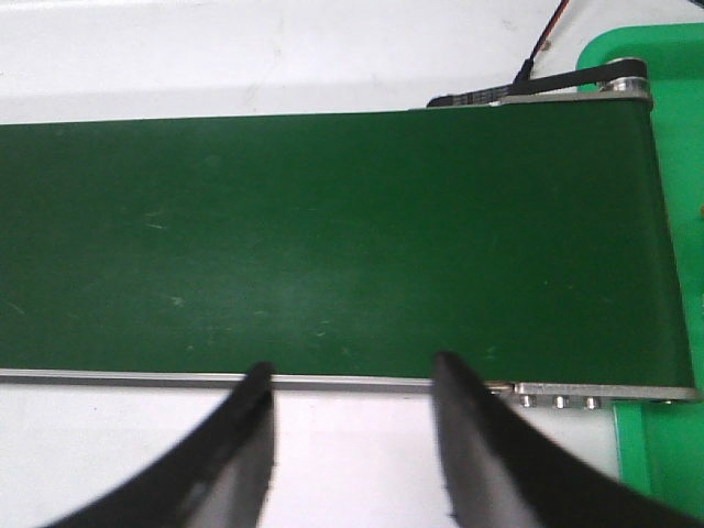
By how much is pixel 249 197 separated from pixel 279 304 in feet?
0.209

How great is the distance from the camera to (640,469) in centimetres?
26.6

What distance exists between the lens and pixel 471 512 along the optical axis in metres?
0.085

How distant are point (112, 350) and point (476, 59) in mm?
307

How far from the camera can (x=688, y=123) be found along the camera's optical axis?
1.156 ft

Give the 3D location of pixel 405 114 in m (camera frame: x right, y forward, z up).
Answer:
(0.032, 0.303, 0.076)

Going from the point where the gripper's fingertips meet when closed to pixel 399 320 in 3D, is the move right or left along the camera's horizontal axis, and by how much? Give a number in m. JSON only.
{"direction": "right", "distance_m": 0.022}

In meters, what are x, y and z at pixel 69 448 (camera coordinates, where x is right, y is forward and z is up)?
(-0.169, 0.331, -0.119)

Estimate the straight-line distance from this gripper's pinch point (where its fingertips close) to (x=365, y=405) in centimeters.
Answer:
21.5

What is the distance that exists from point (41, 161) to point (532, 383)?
297 mm

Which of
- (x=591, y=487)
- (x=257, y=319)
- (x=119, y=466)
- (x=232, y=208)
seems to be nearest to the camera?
(x=591, y=487)

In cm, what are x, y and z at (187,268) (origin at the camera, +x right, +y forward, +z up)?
(-8.5, 28.8, -0.9)

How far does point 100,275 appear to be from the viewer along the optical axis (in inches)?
11.49

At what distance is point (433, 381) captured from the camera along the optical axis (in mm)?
106

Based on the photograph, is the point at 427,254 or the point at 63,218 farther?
the point at 63,218

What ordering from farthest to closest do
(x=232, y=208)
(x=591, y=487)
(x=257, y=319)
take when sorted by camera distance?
(x=232, y=208)
(x=257, y=319)
(x=591, y=487)

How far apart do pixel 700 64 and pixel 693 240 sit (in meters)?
0.119

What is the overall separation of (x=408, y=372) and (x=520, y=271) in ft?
0.243

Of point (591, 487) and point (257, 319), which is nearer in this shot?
point (591, 487)

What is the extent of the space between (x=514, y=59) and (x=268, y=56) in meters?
0.182

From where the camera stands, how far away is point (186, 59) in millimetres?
424

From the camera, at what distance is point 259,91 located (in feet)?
1.333

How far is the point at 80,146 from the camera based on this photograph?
321mm

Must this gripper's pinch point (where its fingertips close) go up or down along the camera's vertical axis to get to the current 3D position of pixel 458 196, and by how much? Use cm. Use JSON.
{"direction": "up", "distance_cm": 6.1}

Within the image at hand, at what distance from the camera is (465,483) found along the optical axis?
0.089 metres

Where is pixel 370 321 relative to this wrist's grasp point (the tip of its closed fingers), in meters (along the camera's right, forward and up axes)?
(0.008, 0.150, -0.003)
